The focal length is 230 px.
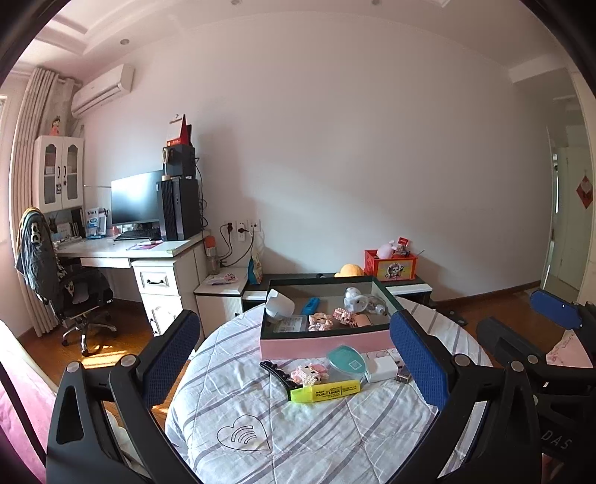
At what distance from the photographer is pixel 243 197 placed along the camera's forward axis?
4.841ft

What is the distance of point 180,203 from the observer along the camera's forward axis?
116.2 centimetres

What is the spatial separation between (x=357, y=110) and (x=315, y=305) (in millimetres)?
1402

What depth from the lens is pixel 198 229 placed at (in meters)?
1.40

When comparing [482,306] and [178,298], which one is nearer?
[178,298]

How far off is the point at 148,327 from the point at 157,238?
77.3 centimetres

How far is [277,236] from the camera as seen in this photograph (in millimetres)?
1531

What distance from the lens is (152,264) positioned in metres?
1.02

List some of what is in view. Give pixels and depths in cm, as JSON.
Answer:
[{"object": "yellow highlighter", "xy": [325, 391], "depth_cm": 26.7}, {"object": "pink-walled tray", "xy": [320, 344], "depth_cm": 35.4}]

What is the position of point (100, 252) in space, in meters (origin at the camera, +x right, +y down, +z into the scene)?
(-1.169, 0.044, 1.024)

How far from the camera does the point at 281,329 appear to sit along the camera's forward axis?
15.58 inches

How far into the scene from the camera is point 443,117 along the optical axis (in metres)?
1.31

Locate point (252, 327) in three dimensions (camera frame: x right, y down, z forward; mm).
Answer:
(-85, 171, 453)

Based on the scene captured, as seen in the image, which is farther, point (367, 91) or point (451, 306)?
point (451, 306)

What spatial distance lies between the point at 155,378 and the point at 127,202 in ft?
5.73

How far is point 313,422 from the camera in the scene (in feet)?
0.75

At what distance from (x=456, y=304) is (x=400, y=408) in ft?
6.42

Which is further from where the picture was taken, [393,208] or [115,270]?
[115,270]
